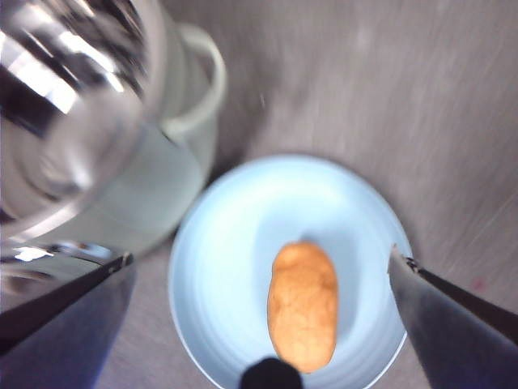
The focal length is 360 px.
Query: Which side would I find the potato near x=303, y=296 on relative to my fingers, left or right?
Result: Right
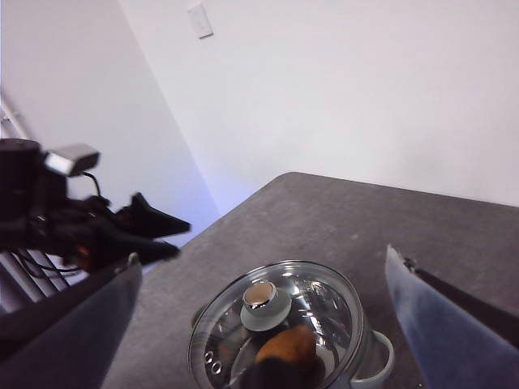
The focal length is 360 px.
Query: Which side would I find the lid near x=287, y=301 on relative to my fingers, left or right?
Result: Right
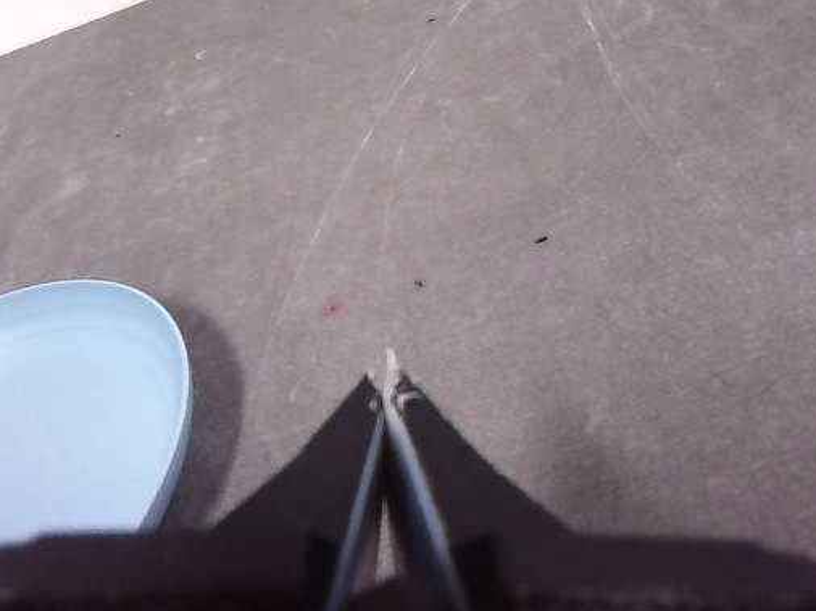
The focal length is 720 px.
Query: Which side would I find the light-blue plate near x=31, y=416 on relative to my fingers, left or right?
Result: Left
